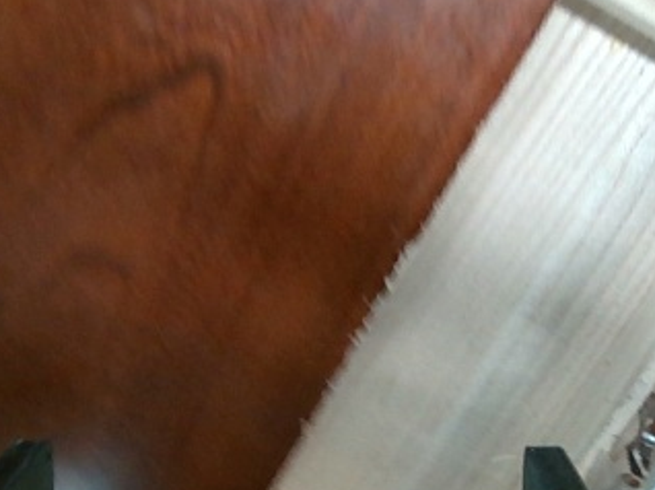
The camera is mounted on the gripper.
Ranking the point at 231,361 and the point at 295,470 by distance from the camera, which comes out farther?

the point at 295,470

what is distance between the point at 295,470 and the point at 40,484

30.9 cm

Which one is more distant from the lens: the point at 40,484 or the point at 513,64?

the point at 513,64

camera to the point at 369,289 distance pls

31.6 cm

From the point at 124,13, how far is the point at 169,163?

5.9 cm

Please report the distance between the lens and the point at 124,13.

28.9 cm

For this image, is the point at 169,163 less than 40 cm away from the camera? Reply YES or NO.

YES

